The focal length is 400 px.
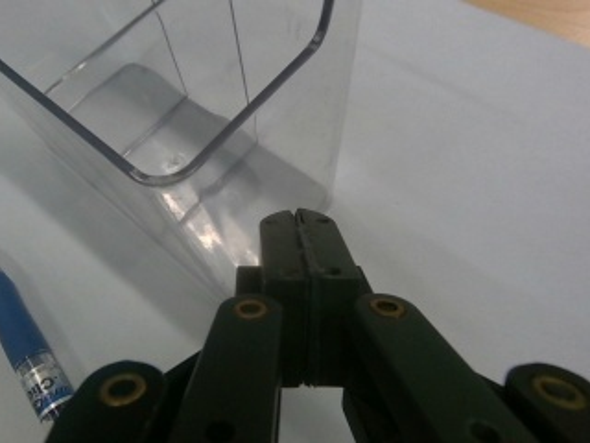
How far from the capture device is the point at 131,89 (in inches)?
7.35

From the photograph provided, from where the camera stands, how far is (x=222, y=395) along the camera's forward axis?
51mm

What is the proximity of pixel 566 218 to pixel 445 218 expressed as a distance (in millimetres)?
43

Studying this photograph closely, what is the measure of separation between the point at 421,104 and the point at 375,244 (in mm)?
71

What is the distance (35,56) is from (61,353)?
15.9 cm

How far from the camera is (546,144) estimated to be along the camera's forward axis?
6.69 inches

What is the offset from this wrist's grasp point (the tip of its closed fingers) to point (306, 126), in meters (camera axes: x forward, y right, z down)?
(-0.019, 0.005, -0.028)

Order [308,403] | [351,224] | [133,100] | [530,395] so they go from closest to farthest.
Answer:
[530,395] → [308,403] → [351,224] → [133,100]

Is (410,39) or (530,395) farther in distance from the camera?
(410,39)

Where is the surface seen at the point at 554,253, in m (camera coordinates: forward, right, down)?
(0.150, 0.091, 0.011)

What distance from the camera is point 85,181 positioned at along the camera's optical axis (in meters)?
0.165

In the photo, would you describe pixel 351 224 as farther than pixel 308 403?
Yes

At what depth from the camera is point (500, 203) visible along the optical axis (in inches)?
6.24

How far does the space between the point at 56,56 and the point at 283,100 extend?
18.6 cm

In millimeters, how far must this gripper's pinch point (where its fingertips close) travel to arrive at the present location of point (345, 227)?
47

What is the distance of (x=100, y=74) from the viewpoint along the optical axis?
0.631 feet

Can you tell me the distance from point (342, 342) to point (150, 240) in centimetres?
10.1

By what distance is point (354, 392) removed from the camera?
7.4 cm

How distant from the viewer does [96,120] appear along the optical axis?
7.03 inches

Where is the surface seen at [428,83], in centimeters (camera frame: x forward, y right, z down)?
(18.5, 5.9, -6.1)

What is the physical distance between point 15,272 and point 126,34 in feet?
0.438

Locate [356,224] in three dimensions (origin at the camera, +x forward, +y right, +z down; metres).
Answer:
(0.155, 0.023, 0.001)

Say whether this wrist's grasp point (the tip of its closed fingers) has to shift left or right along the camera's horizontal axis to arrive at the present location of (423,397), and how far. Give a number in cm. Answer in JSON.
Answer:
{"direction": "right", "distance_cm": 1.8}

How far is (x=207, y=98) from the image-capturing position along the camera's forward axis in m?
0.183

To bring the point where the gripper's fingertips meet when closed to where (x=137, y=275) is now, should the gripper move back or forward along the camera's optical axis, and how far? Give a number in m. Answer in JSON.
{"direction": "forward", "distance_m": 0.034}

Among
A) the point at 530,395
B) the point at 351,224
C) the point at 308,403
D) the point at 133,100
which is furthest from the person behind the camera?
the point at 133,100

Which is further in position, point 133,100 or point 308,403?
point 133,100
